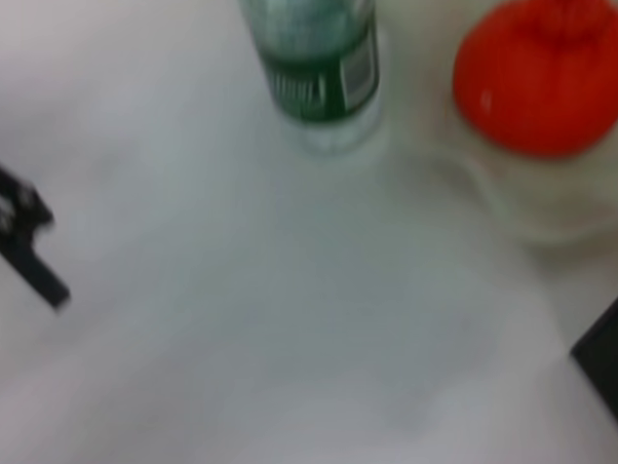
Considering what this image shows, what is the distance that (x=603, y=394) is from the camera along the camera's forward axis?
0.894 ft

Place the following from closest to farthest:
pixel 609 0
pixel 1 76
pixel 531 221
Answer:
pixel 609 0, pixel 531 221, pixel 1 76

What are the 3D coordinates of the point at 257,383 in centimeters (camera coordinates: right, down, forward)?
(-2.5, 7.4, 30.3)

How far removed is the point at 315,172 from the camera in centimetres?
34.1

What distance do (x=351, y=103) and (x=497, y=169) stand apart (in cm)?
8.5

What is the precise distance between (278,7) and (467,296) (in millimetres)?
160

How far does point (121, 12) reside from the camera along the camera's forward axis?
40.4 cm

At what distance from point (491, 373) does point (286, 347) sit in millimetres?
98

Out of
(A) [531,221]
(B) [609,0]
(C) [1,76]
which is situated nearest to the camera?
(B) [609,0]

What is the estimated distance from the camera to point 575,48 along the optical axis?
0.904ft

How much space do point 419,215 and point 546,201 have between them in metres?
0.063

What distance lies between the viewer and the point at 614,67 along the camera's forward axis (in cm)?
27.8

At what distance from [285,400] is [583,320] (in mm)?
145

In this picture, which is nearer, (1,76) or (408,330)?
(408,330)

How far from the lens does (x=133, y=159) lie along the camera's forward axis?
0.363 metres

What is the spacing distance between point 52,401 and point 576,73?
29.5 cm

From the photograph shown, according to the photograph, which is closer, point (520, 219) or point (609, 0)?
point (609, 0)

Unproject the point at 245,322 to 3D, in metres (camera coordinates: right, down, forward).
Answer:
(-0.032, 0.046, 0.316)

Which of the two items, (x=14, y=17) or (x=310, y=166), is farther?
(x=14, y=17)

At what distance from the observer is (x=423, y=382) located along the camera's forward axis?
0.955 feet

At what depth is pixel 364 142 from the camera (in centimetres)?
34.3

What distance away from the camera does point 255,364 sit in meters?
0.307

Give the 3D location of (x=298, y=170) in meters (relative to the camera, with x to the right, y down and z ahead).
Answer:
(-0.006, -0.034, 0.343)
